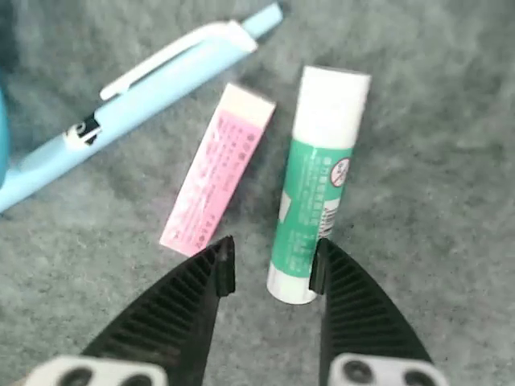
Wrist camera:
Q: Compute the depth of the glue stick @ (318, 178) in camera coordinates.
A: 115 mm.
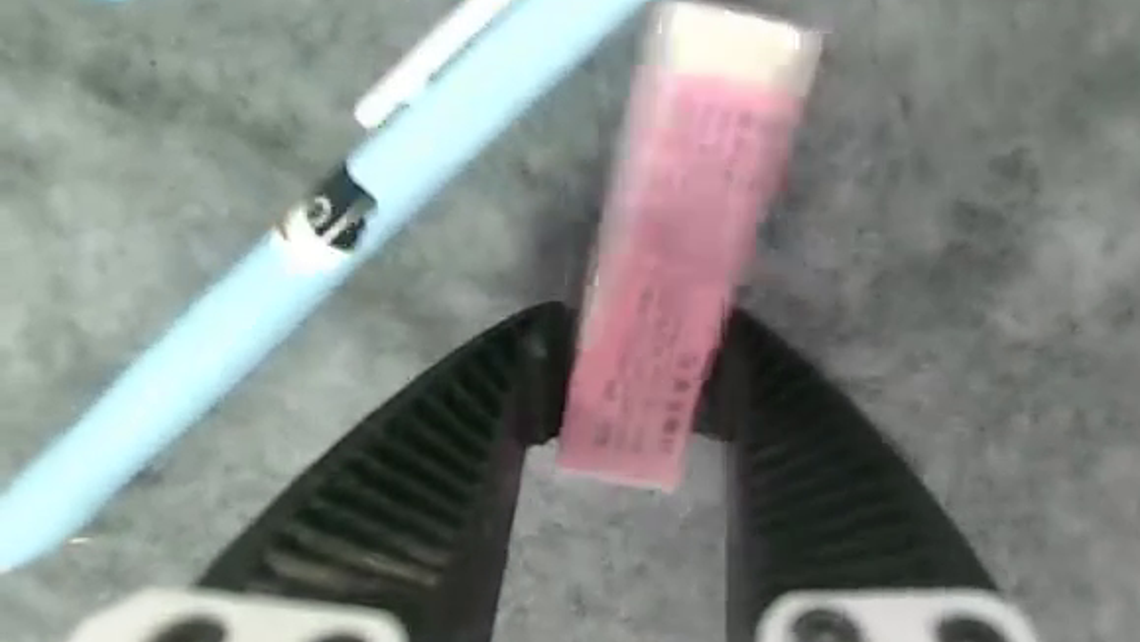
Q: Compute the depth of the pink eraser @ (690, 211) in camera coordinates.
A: 102 mm.
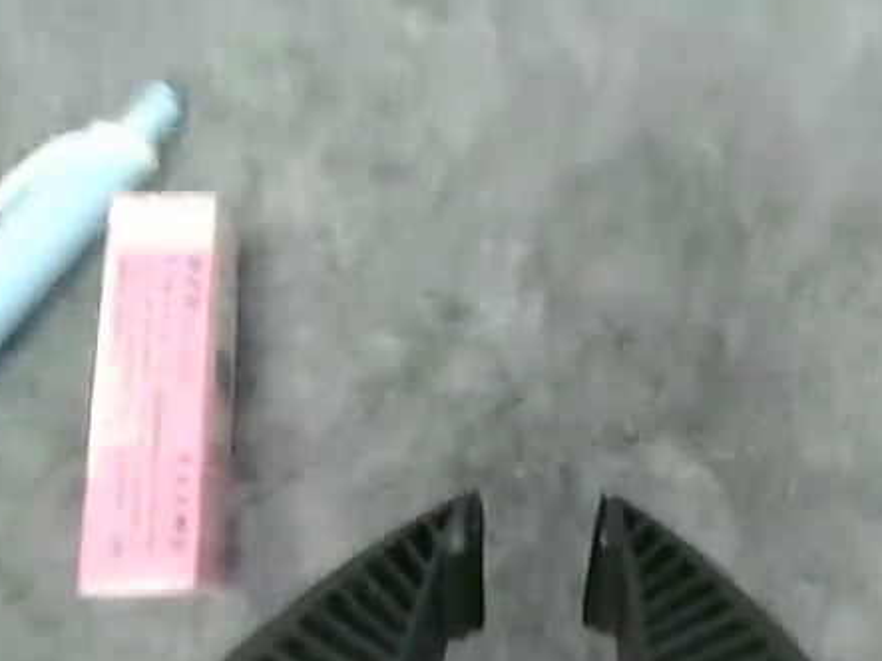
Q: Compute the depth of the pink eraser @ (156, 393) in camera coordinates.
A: 129 mm.
